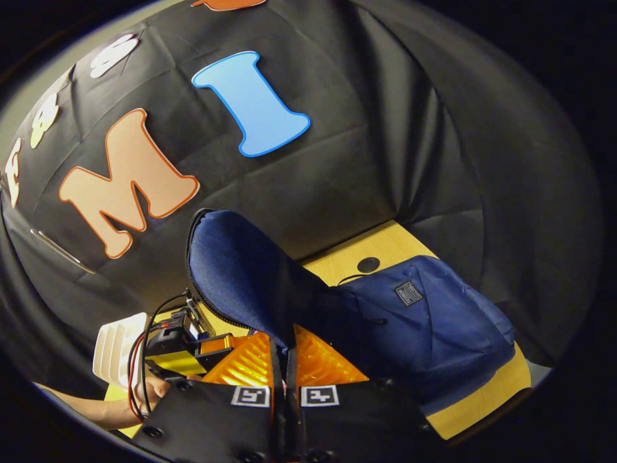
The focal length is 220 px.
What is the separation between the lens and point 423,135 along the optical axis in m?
0.433

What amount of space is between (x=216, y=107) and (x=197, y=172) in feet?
0.542

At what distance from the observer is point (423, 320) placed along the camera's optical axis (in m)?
0.234

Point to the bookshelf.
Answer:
(117,345)

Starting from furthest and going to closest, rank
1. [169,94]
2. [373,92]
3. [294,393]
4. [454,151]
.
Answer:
[454,151] → [373,92] → [169,94] → [294,393]

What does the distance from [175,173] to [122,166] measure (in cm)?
14.1

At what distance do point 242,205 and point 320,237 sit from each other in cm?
21.7

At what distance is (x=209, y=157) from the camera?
0.386 metres

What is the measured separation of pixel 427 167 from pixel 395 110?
190 millimetres

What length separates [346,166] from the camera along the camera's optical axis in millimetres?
458

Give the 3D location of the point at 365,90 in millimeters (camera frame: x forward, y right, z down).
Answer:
(372, 140, -360)

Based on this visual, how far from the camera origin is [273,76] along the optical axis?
0.332m

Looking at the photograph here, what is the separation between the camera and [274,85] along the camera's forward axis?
13.54 inches

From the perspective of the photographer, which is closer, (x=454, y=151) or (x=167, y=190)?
(x=167, y=190)

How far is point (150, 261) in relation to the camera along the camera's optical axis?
0.464 metres

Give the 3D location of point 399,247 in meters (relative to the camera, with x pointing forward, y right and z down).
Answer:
(0.503, 0.231, 0.044)

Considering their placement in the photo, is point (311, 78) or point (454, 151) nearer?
point (311, 78)

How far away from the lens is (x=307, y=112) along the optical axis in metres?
0.384
